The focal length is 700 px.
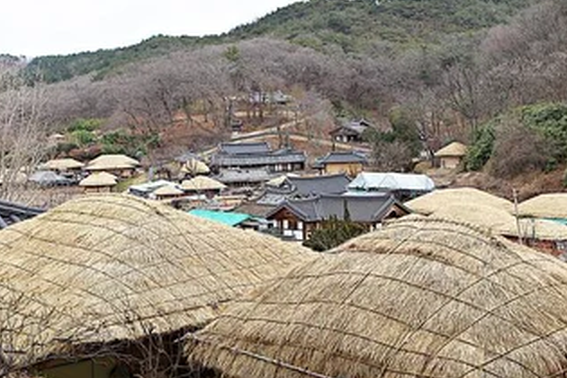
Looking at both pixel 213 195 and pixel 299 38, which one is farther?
pixel 299 38

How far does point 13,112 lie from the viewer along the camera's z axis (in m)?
21.4

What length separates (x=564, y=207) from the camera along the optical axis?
64.7 ft

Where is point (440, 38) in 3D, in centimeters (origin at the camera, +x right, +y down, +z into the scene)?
(1611, -1551, 7184)

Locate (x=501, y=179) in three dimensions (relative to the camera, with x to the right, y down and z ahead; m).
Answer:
(9.24, -0.43, 29.84)

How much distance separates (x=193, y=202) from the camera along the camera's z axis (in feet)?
114

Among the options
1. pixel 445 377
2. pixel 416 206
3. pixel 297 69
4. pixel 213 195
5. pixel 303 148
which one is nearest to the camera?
pixel 445 377

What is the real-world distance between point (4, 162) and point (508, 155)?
65.3ft

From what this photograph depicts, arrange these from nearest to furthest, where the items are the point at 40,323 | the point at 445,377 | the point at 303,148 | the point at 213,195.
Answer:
1. the point at 445,377
2. the point at 40,323
3. the point at 213,195
4. the point at 303,148

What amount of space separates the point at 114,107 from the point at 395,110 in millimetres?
25210

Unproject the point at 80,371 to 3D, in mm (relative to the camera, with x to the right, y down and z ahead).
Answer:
(-2426, 2174, 8293)

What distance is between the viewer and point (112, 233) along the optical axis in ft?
29.9

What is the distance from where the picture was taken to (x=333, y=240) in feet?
51.2

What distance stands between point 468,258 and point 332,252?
154 cm

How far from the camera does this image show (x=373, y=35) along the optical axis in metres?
78.2

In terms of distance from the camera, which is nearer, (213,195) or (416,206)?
(416,206)

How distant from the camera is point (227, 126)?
54229 mm

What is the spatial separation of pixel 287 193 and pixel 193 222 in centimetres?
2117

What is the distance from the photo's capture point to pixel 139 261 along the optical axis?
28.0ft

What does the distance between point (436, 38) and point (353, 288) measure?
231ft

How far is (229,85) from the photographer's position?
186ft

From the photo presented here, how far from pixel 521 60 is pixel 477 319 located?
3782 centimetres

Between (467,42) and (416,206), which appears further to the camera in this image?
(467,42)
